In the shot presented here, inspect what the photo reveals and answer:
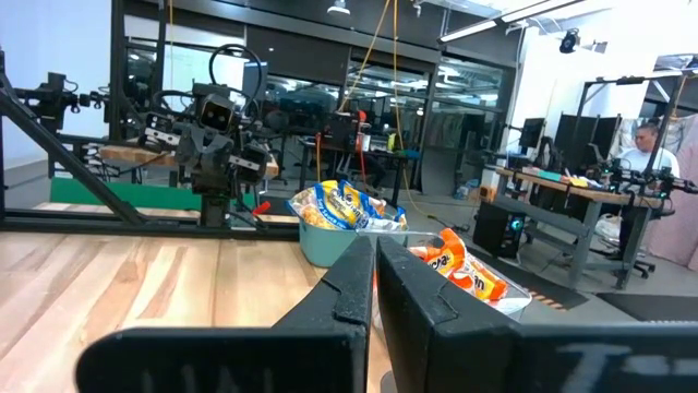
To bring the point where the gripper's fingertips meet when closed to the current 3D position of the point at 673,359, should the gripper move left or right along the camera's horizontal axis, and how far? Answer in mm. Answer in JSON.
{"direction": "right", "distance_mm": 22}

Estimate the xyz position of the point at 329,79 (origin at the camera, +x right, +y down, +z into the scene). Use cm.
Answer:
(-21.9, -161.7, 493.3)

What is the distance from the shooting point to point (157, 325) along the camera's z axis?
409 millimetres

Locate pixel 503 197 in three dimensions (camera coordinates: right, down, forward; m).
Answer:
(1.686, 0.009, 3.806)

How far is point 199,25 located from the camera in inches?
182.49

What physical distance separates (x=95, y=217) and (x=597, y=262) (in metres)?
3.67

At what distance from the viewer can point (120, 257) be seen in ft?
1.85

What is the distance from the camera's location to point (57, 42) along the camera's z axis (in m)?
2.92

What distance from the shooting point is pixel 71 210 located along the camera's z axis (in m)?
0.73

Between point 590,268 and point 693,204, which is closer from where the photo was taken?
point 590,268

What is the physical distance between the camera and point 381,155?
186.01 inches

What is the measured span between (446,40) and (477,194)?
7.788ft

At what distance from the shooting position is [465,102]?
211.83 inches

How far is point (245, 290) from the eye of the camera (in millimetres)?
519

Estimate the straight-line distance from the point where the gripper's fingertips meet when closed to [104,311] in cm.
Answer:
44.7

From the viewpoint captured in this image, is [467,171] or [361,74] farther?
[467,171]

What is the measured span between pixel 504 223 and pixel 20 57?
4.42 meters

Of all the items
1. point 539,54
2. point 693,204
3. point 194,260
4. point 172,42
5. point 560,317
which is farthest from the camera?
point 539,54

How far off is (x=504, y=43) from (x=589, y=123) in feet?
7.21

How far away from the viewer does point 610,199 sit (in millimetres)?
2741

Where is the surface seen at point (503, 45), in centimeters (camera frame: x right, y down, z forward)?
(236.7, -226.4, 531.5)

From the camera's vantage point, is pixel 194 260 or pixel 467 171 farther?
pixel 467 171

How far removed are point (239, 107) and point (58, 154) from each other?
13.05 inches

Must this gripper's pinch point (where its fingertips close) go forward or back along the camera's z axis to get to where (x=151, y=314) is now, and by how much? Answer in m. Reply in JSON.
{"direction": "forward", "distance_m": 0.317}

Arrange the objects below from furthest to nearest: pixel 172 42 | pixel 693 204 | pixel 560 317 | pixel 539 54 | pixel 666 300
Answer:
pixel 539 54 > pixel 172 42 > pixel 693 204 > pixel 666 300 > pixel 560 317

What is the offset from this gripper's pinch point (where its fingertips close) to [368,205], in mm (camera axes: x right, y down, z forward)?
(30, -1, 545)

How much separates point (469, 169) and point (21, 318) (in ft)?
18.87
